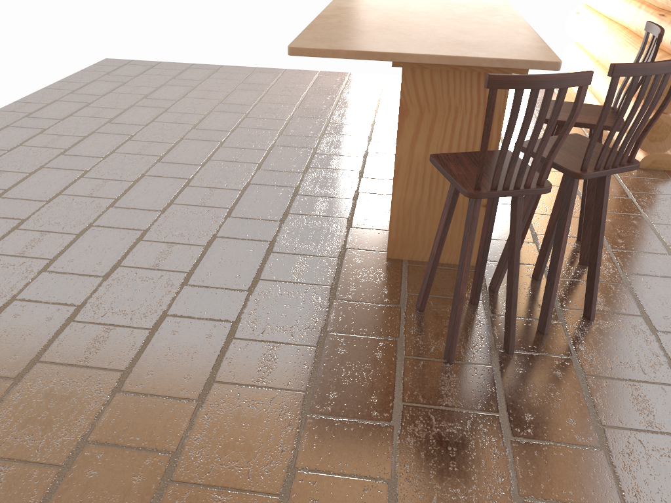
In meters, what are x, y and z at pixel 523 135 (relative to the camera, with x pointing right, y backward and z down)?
(0.69, -2.14, -0.43)

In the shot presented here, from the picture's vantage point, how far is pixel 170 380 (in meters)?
2.54

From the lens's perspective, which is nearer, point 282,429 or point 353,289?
point 282,429

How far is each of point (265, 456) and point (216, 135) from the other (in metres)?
3.59

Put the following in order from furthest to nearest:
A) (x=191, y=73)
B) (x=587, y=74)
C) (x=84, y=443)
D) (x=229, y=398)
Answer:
(x=191, y=73), (x=229, y=398), (x=84, y=443), (x=587, y=74)

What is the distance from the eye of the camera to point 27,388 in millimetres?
2478

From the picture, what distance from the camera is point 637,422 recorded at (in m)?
2.40

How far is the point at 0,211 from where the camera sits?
385cm

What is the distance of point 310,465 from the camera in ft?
7.12

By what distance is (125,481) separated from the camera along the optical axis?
2093 millimetres

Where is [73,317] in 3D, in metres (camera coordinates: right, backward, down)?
(-1.31, -2.90, 0.33)

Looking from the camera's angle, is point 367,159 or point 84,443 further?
point 367,159

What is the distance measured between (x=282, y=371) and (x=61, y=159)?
309cm

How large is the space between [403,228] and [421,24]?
3.68ft

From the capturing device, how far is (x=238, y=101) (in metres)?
6.13

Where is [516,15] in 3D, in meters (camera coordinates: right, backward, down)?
(1.10, -3.53, -1.43)

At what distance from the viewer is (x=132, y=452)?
7.22ft

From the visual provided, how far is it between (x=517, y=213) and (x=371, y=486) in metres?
1.25

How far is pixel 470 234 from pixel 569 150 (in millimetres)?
698

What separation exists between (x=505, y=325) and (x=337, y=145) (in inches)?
110

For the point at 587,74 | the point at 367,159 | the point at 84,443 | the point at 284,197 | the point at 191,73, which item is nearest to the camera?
the point at 587,74

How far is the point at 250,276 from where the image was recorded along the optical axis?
3259 millimetres

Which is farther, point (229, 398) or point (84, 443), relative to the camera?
point (229, 398)
